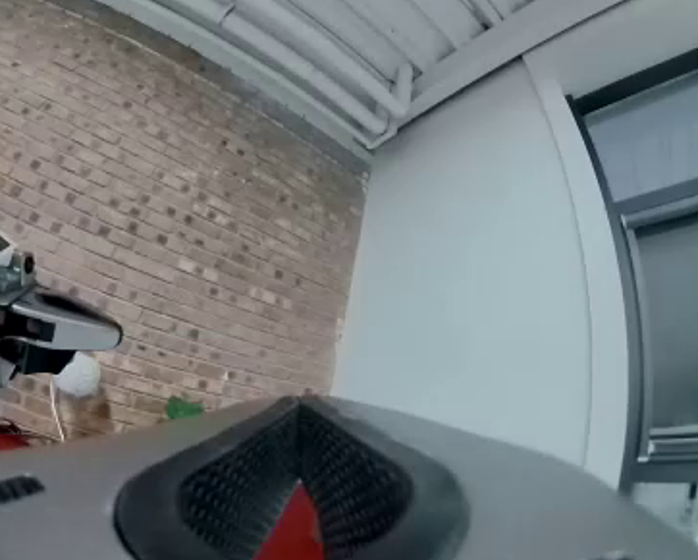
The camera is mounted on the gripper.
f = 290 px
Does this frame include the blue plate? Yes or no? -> no
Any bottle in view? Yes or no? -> no
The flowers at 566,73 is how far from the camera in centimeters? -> flowers not visible
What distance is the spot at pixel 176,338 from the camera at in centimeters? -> 96.1 cm
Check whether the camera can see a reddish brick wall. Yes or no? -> yes
